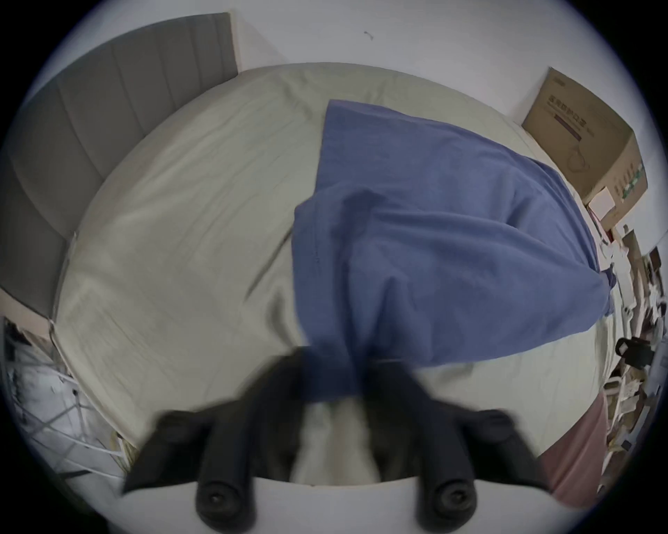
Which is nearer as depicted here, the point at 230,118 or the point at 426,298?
the point at 426,298

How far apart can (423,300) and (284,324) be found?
10.9 centimetres

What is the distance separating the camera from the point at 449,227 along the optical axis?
0.177 metres

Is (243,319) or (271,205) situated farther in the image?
(271,205)

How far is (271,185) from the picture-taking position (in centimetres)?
16.4

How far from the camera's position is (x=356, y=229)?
0.174m

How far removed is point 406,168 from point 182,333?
10.05 inches

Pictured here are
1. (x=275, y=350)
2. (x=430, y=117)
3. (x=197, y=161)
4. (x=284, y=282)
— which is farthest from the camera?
(x=430, y=117)

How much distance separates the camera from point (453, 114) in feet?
1.014

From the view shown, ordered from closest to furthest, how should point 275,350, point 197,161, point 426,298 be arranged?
1. point 275,350
2. point 426,298
3. point 197,161

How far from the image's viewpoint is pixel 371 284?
15.1 cm

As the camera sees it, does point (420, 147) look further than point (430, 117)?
No

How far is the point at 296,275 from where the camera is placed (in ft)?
0.462

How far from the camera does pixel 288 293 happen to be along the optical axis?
0.423 ft

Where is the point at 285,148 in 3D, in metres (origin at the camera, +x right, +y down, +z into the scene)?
(-0.054, -0.134, 0.191)

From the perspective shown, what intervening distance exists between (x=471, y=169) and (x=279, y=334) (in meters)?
0.295

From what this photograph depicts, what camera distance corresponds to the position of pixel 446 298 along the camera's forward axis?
0.496ft

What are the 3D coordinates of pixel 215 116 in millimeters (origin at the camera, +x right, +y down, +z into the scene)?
(-218, -278, 250)

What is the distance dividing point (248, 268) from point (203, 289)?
38mm

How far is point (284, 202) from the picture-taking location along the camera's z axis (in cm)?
15.5

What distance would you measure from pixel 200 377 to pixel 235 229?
0.110m

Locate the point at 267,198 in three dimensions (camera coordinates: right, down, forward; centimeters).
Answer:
(-5.7, -5.9, 15.6)
